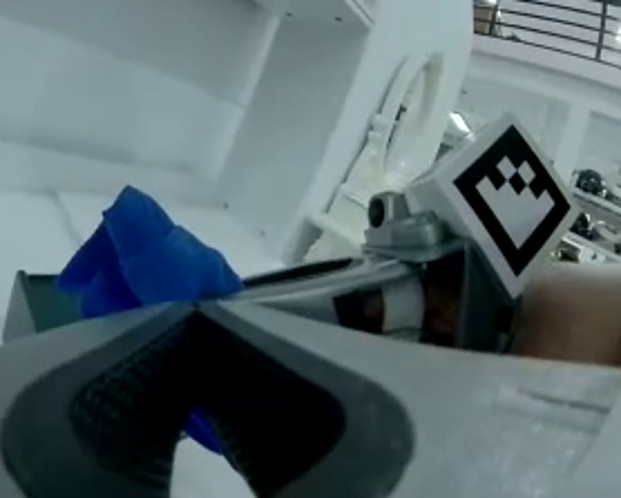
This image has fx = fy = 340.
Between the point at (309, 246) and the point at (108, 39), which is nearer the lens? Tell me briefly.
The point at (108, 39) is nearer.

whats closer to the camera the point at (492, 45) or the point at (374, 219)
Tell me briefly.
I'd say the point at (374, 219).

What's farther from the viewpoint: the point at (135, 264) or the point at (14, 45)? Tell me briefly.
The point at (14, 45) is farther.

Please tell me the depth of the point at (90, 177) as seen from the camera. Tell me briefly.
That's 0.513 m.

